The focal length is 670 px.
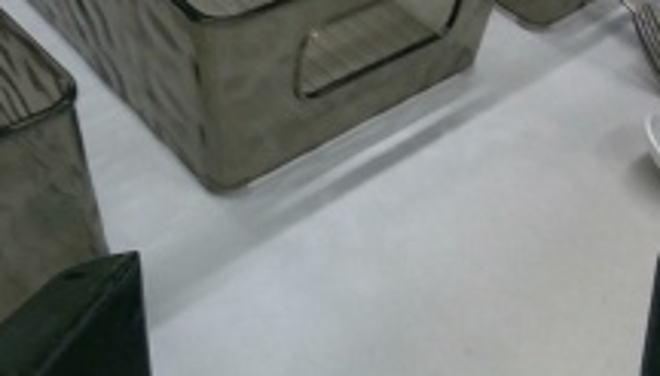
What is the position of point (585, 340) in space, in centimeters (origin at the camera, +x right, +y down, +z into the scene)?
(8.8, 5.3, 22.2)

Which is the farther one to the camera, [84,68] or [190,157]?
[84,68]

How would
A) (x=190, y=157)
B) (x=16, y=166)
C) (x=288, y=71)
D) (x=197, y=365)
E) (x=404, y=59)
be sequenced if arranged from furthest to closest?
1. (x=404, y=59)
2. (x=190, y=157)
3. (x=288, y=71)
4. (x=197, y=365)
5. (x=16, y=166)

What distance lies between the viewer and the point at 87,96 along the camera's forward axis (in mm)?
282

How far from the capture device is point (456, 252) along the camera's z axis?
244 millimetres

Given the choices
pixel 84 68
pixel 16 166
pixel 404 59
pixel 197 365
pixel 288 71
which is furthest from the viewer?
pixel 84 68

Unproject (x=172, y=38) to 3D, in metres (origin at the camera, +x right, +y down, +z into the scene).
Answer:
(-0.050, -0.047, 0.216)

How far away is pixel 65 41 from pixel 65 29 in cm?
1.1

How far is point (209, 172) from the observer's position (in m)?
0.244

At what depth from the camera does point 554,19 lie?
348mm

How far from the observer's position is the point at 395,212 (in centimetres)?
25.5

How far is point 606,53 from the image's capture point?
341mm

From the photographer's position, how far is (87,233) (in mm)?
202

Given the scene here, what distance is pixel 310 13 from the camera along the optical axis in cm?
21.5

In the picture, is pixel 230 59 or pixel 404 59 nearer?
pixel 230 59

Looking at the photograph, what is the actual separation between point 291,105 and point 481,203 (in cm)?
8.4

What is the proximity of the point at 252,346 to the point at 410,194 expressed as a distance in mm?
91

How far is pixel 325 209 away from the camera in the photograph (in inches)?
9.96

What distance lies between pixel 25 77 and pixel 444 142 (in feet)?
0.534

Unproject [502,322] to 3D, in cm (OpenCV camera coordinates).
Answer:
(6.0, 4.7, 22.5)

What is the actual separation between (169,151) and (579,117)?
182 millimetres

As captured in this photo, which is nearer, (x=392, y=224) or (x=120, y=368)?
(x=120, y=368)

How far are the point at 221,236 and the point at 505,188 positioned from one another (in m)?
0.116
